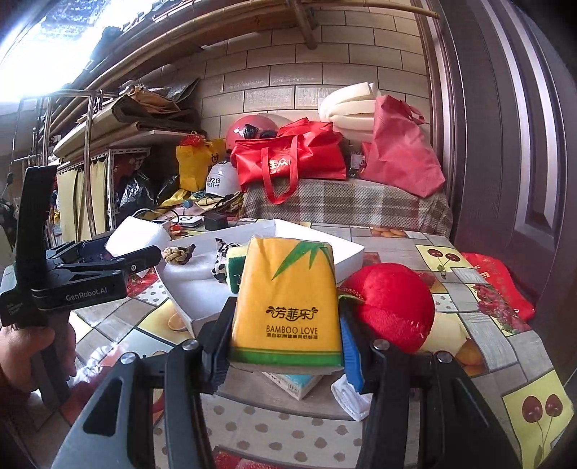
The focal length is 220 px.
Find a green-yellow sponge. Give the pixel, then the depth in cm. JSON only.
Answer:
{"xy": [234, 267], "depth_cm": 28.3}

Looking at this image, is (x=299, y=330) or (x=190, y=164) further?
(x=190, y=164)

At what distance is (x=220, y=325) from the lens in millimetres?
88

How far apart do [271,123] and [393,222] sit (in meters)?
0.65

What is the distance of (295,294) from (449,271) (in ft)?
1.35

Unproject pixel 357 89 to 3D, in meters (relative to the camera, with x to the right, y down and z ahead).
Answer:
(0.252, -0.543, 0.611)

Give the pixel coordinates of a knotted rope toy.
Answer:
(177, 255)

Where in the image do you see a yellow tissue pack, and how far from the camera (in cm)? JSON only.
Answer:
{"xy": [287, 299], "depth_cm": 10.1}

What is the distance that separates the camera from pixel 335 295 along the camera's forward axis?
10.6 cm

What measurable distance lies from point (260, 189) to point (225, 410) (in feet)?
2.38

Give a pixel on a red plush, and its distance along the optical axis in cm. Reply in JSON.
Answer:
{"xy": [391, 305], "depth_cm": 9.6}

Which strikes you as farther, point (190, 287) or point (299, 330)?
point (190, 287)

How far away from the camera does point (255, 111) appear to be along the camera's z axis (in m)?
1.00

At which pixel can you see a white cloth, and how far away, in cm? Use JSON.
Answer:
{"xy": [352, 397], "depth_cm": 13.1}

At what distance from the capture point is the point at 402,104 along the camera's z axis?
635mm

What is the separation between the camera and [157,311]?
0.832 feet

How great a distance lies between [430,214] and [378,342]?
0.68m

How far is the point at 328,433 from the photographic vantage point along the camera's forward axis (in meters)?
0.12

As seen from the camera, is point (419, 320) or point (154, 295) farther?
point (154, 295)

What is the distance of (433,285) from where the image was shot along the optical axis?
31.4 cm

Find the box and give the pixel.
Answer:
[346, 253]

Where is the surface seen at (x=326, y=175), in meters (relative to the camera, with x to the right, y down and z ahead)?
(0.138, -0.235, 0.722)

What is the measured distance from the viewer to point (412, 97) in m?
0.77
